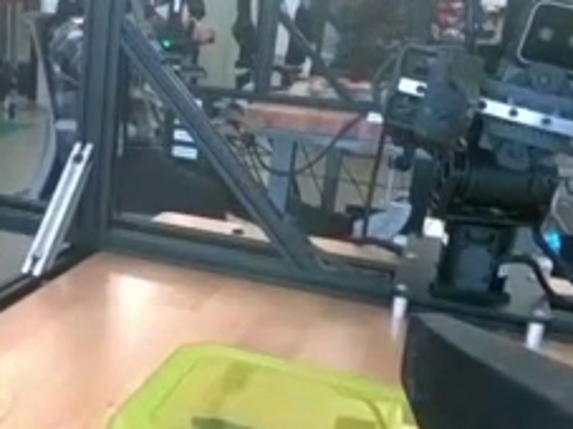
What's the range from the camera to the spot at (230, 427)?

48.2 centimetres.

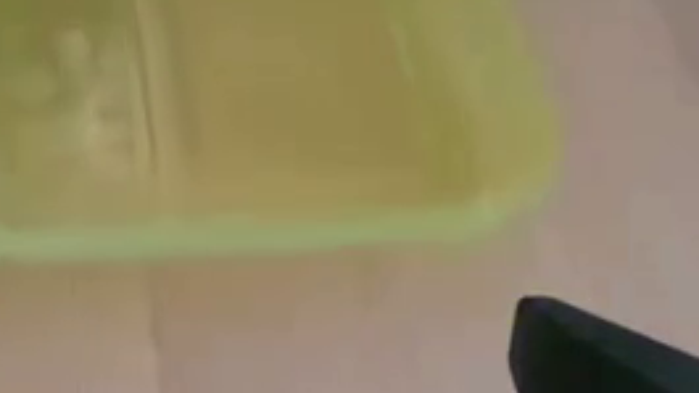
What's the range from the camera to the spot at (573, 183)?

21.1 centimetres.

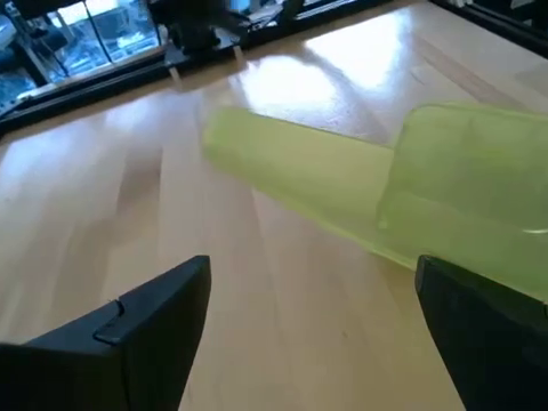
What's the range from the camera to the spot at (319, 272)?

27.2 centimetres.

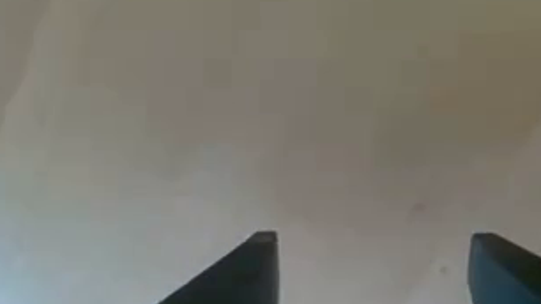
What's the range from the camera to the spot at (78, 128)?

11.9 centimetres.

